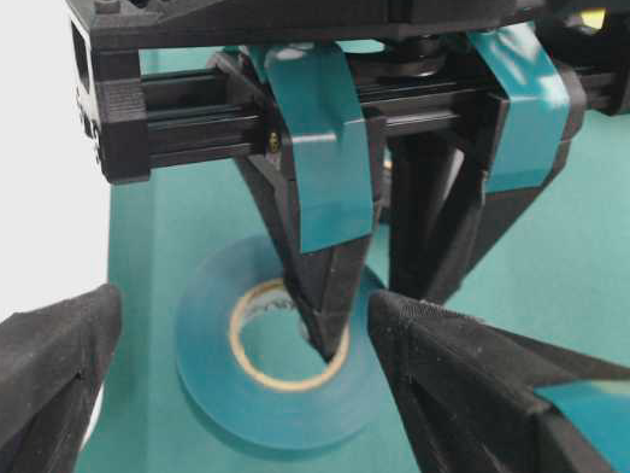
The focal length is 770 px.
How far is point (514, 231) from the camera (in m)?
0.325
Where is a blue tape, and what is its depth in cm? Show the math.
Pixel: (522, 65)
Endpoints: (514, 25), (533, 186)
Size in the image = sqrt((533 - 514)^2 + (186 - 25)^2) = 162 px
Real size ≈ 3.8 cm
Depth = focal length * real size / size in the image = 770 * 3.8 / 162 = 18.1 cm
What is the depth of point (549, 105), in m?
0.172
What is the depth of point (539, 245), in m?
0.323
